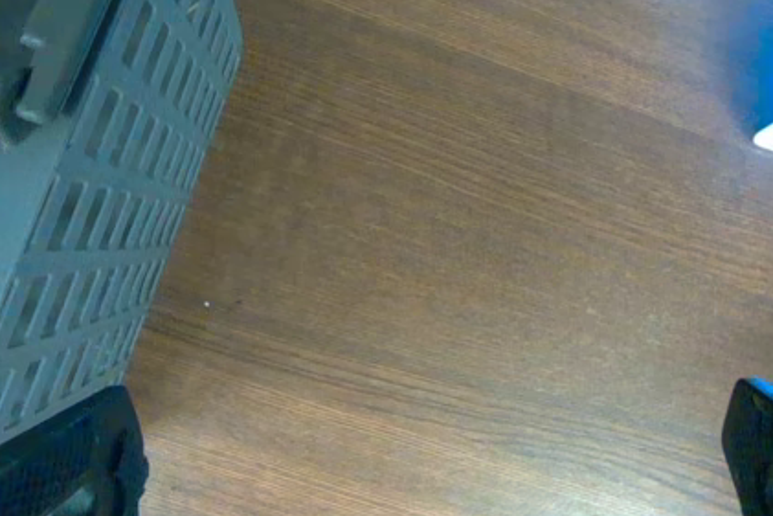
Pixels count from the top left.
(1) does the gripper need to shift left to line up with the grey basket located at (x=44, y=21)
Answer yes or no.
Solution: yes
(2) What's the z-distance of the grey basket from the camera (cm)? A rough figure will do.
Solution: 17 cm
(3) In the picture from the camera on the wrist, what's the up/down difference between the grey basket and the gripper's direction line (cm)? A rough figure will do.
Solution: 5 cm up
